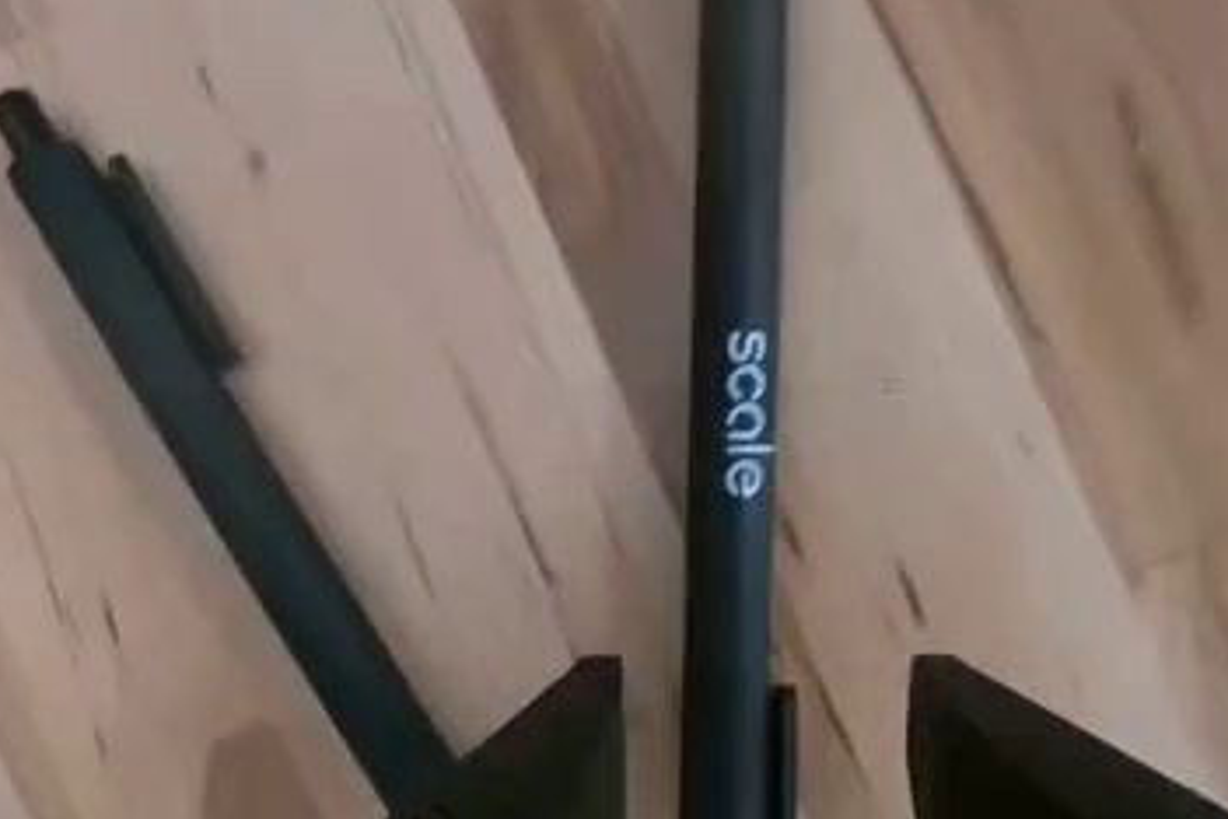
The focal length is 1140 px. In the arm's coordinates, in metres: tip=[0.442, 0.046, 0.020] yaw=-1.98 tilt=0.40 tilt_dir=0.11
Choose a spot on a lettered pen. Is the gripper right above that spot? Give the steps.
Lettered pen: pixel (736, 470)
Spot straight below the gripper: (807, 659)
Offset right in the image ≈ -0.007 m
Offset up in the image ≈ 0.022 m
Image right, in the arm's axes = (cos(yaw), sin(yaw)) = (cos(-1.98), sin(-1.98)) = (-0.398, -0.917)
Image up, in the arm's axes = (-sin(yaw), cos(yaw)) = (0.917, -0.398)
Move = offset right × image right + offset up × image up = -0.007 × (-0.398, -0.917) + 0.022 × (0.917, -0.398) = (0.023, -0.002) m
Target = tip + move = (0.442, 0.046) + (0.023, -0.002) = (0.465, 0.044) m
Length of the move = √(0.023² + (-0.002)²) = 0.023 m
Lined up (within 0.02 m)? 0.023 ≥ 0.02, so no
